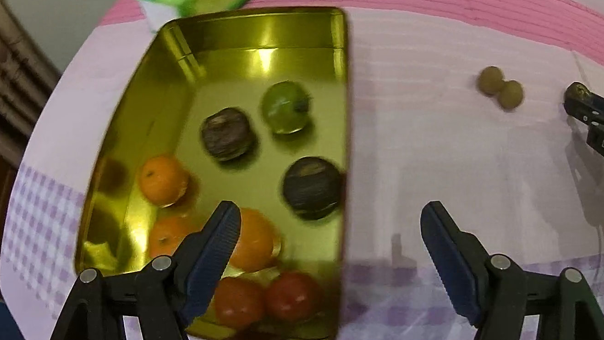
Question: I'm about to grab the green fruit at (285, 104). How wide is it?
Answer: 1.4 in.

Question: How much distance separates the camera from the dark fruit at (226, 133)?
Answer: 7.5 in.

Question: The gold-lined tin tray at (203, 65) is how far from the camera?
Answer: 9.9 in.

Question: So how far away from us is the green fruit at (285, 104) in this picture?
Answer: 7.5 in.

